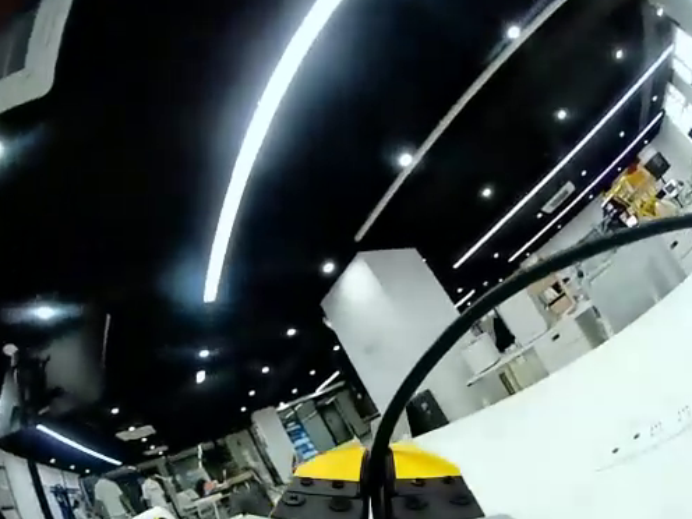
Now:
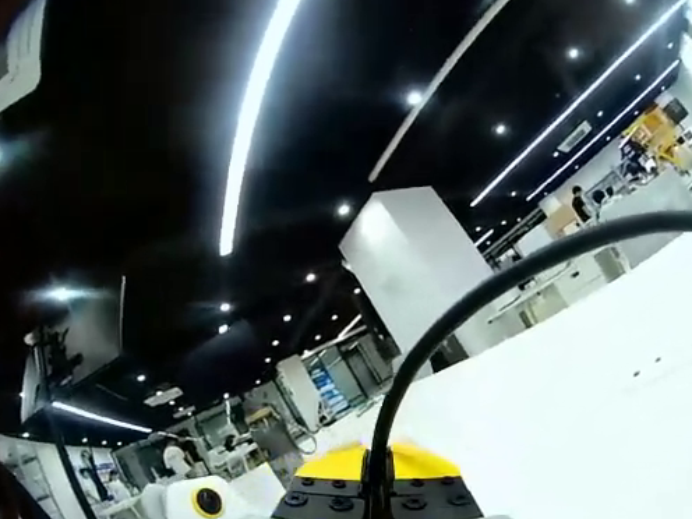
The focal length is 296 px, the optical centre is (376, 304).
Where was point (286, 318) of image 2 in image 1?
[264, 370]
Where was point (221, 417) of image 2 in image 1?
[192, 460]
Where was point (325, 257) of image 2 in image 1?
[307, 313]
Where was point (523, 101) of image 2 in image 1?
[511, 163]
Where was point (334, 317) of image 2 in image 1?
[312, 372]
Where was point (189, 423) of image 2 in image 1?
[159, 462]
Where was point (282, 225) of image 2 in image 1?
[267, 276]
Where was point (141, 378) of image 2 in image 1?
[115, 411]
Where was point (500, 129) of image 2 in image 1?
[486, 192]
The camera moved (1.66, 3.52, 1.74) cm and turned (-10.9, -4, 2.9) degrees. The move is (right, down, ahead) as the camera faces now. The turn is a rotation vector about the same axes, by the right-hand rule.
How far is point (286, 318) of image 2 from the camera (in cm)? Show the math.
Same point in image 1: (264, 370)
Lens distortion: too large to triangulate
Estimated depth ~ 527.9 cm
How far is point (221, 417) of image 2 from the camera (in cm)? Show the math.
Same point in image 1: (192, 460)
Lens distortion: too large to triangulate
Estimated depth ~ 525.4 cm
